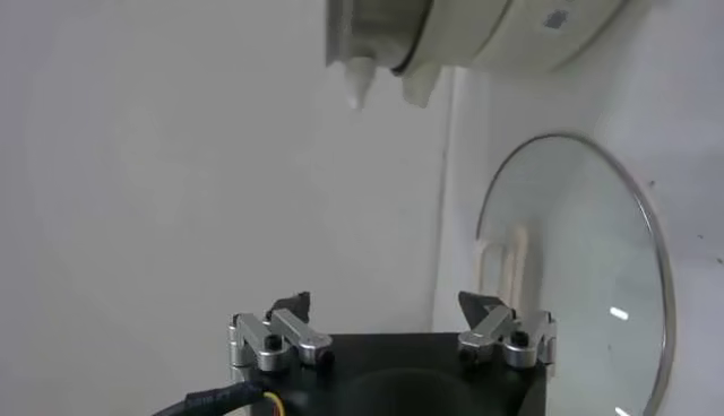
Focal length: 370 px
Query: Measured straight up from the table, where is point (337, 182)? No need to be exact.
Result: about 185 millimeters
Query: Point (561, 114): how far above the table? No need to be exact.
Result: about 0 millimeters
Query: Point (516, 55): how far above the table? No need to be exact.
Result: about 61 millimeters
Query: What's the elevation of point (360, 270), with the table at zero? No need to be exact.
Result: about 138 millimeters
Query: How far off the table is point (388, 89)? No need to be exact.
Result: about 106 millimeters
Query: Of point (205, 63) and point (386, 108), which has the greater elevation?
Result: point (205, 63)
